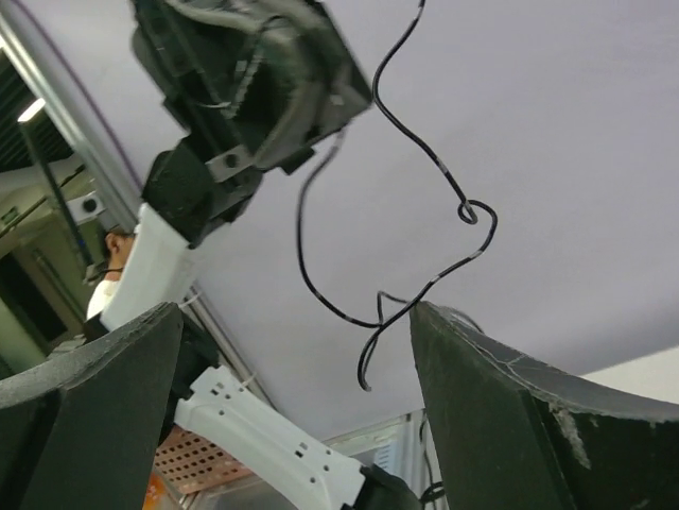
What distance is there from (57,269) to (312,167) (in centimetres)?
428.9

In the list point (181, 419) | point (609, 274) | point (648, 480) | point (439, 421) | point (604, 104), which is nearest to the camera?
point (648, 480)

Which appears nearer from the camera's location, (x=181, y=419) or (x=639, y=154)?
(x=181, y=419)

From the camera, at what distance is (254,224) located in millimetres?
720

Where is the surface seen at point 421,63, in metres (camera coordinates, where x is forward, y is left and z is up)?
(0.596, -0.103, 0.244)

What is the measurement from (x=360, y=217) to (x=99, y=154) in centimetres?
42.5

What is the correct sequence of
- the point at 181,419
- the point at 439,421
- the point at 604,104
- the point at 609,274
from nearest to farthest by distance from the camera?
the point at 439,421, the point at 181,419, the point at 604,104, the point at 609,274

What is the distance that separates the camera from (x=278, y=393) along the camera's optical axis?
2.725 ft

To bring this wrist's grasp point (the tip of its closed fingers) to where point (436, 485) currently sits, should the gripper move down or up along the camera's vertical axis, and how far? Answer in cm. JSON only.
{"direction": "down", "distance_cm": 27.8}

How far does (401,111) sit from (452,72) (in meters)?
0.076

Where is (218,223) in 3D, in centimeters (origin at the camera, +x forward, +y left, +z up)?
(34.5, 9.3, 2.4)

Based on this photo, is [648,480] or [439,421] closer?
[648,480]

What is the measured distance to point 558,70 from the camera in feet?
1.881

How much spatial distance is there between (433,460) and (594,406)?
2.131ft

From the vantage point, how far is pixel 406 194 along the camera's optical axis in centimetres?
66.0

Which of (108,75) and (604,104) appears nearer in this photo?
(604,104)

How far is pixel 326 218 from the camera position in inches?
27.32

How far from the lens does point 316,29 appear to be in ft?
0.409

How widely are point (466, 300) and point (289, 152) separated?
0.558 m

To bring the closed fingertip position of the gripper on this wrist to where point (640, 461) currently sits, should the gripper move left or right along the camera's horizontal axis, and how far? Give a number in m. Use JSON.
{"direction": "right", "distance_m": 0.049}

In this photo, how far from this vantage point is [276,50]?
0.127 m

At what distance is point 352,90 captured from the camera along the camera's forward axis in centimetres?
18.7

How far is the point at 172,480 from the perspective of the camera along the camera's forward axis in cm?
88.5

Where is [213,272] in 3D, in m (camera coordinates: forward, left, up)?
(0.767, 0.215, -0.030)

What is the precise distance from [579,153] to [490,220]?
132 millimetres

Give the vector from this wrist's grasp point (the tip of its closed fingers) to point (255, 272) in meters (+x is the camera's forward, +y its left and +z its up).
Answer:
(0.602, 0.125, -0.012)

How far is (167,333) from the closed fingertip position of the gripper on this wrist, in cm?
4.0
